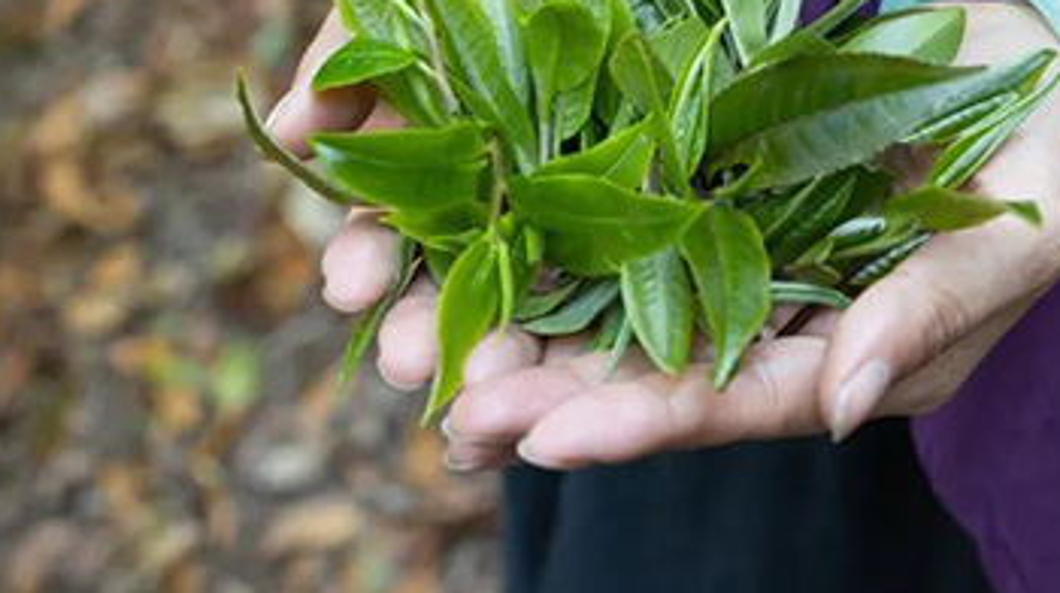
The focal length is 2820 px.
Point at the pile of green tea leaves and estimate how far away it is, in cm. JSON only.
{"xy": [652, 128], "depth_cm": 62.1}
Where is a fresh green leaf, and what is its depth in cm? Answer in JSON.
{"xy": [825, 113], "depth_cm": 61.5}
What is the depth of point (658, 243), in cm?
60.7
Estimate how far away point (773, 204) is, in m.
0.64
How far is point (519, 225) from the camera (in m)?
0.63
